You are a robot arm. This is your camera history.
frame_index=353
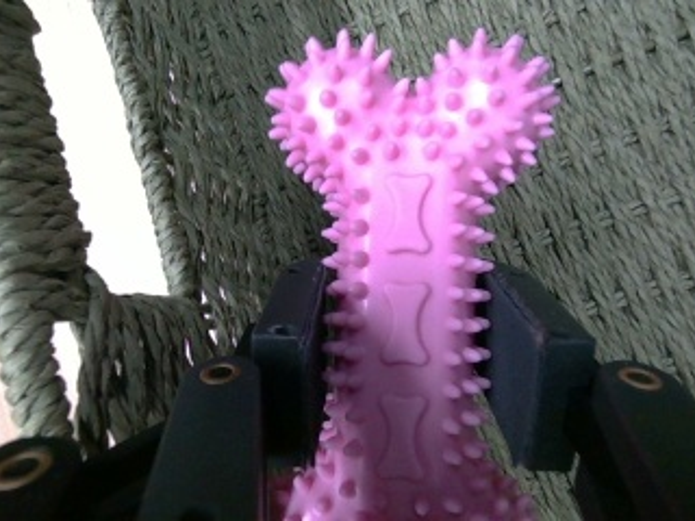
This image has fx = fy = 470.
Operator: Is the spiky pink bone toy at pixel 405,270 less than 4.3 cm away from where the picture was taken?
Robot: nope
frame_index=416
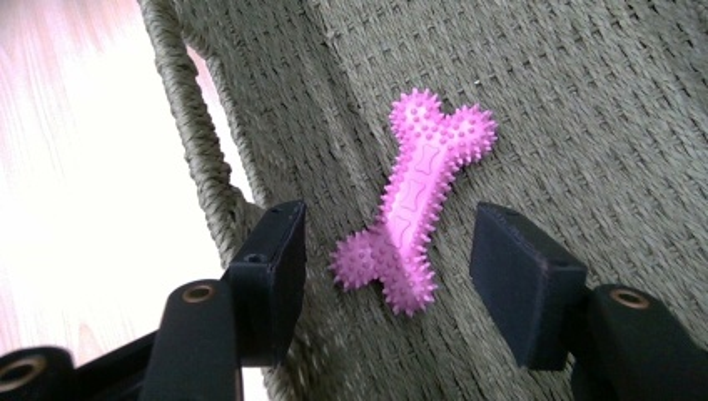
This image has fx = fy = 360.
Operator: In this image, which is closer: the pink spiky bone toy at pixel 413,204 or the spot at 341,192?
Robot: the pink spiky bone toy at pixel 413,204
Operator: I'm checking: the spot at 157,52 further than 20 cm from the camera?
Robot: nope
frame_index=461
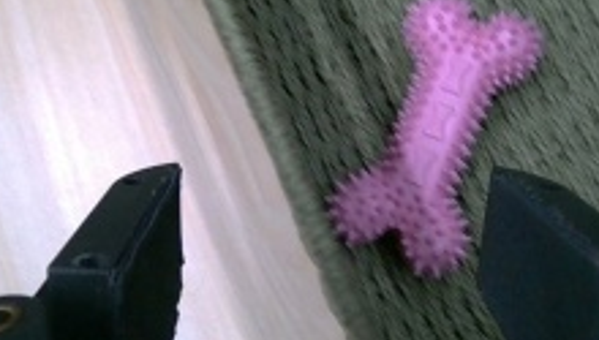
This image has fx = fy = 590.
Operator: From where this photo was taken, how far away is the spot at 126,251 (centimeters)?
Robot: 7.5 cm
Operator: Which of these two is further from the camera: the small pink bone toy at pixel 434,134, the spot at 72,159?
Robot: the spot at 72,159
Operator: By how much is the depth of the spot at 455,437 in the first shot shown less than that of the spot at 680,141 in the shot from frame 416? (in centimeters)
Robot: 12.4 cm
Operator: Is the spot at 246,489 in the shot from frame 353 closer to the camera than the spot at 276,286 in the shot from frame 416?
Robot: yep
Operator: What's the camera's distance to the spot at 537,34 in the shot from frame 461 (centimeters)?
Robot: 24.8 cm
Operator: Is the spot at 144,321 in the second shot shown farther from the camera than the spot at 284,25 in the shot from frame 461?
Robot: nope
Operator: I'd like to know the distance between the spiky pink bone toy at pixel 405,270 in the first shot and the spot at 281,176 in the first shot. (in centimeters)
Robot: 11.7 cm
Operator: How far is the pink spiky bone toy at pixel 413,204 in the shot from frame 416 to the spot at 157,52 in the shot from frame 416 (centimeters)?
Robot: 12.8 cm
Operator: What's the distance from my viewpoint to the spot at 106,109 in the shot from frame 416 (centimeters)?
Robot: 27.1 cm
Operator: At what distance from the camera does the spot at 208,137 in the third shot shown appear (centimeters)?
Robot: 28.4 cm
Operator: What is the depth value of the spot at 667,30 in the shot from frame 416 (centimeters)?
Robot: 20.5 cm
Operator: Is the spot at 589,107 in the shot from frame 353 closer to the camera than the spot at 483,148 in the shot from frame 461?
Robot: yep
